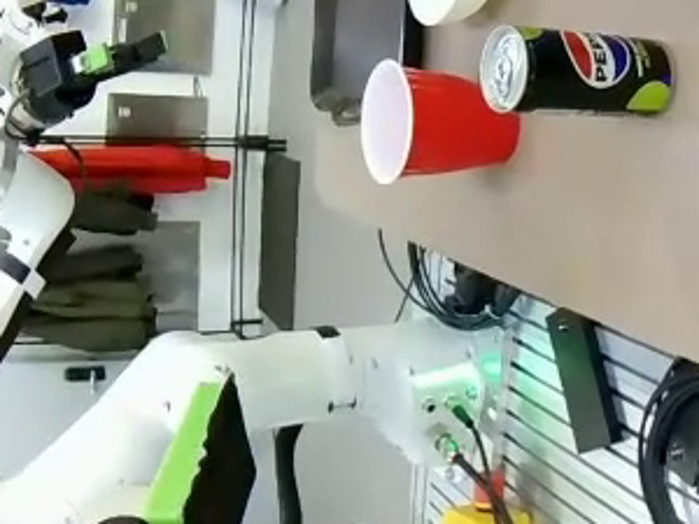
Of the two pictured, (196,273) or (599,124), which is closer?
(599,124)

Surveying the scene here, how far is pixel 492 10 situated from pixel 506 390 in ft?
1.505

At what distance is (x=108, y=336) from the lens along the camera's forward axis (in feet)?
12.706

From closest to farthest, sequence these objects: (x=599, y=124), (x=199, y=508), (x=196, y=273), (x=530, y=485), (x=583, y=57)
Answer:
(x=199, y=508) < (x=583, y=57) < (x=599, y=124) < (x=530, y=485) < (x=196, y=273)

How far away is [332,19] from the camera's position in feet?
3.443

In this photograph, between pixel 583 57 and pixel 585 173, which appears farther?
pixel 585 173

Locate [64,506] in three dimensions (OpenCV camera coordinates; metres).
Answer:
(-0.312, 0.269, 0.863)

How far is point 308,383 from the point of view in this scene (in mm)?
942

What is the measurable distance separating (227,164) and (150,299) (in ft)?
2.526

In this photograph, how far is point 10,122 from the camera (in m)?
0.908

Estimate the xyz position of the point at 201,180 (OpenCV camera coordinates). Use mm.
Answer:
(-699, -372, 3926)

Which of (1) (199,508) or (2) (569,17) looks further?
(2) (569,17)

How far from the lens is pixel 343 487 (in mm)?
3339

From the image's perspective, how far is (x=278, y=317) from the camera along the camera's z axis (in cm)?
423.8

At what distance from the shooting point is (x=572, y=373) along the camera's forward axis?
83.5cm

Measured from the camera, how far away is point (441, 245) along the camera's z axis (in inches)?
31.83

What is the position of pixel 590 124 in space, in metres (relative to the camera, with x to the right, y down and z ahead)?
(0.172, -0.097, 0.583)

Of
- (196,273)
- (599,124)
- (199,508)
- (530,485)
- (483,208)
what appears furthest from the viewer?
(196,273)

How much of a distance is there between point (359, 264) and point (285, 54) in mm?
1182

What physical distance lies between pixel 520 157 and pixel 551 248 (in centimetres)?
8.4

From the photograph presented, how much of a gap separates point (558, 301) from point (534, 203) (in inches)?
3.21

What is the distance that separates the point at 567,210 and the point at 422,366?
41.5cm

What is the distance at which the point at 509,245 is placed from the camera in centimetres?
69.5
